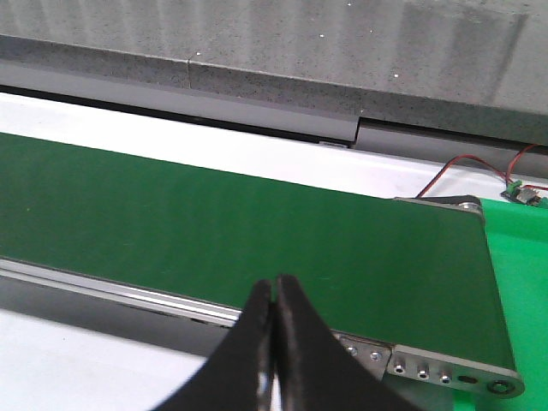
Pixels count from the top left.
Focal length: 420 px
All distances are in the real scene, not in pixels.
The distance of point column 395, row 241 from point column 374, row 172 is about 202 mm.
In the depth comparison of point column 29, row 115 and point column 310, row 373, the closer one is point column 310, row 373.
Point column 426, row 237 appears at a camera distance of 352 mm.
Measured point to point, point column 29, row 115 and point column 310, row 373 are 651 mm apart.
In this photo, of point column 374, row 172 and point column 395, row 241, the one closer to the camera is point column 395, row 241.
